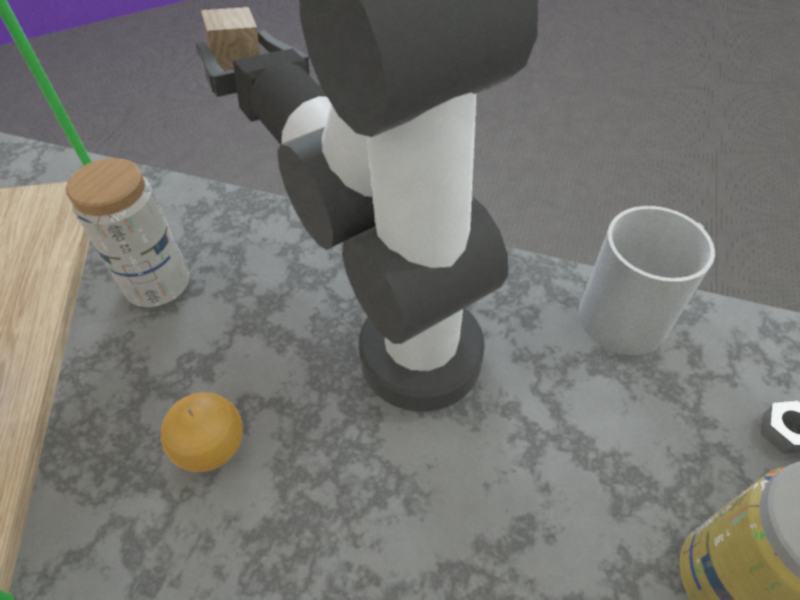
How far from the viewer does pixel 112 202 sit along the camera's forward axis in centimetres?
50.9

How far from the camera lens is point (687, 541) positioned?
458 mm

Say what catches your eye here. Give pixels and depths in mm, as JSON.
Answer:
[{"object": "nut", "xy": [777, 428], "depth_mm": 509}, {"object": "jar", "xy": [128, 230], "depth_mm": 533}]

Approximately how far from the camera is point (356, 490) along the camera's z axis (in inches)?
19.69

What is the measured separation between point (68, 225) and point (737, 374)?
2.385 feet

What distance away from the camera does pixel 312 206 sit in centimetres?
46.2

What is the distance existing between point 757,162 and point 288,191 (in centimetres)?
222.0

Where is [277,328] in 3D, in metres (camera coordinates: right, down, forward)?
(-0.125, 0.029, 0.604)

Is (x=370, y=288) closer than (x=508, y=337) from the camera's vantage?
Yes

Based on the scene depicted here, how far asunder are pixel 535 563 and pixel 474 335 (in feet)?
0.653

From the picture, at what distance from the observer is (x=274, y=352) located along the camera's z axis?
23.06 inches

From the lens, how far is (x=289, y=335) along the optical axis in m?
0.598

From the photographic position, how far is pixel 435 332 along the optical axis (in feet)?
1.594

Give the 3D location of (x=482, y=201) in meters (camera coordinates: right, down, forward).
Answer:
(0.287, -0.343, 2.055)

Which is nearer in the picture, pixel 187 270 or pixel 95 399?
pixel 95 399

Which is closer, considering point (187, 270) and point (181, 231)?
point (187, 270)

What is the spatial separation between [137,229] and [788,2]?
137.25 inches

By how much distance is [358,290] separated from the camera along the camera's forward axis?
1.577 feet
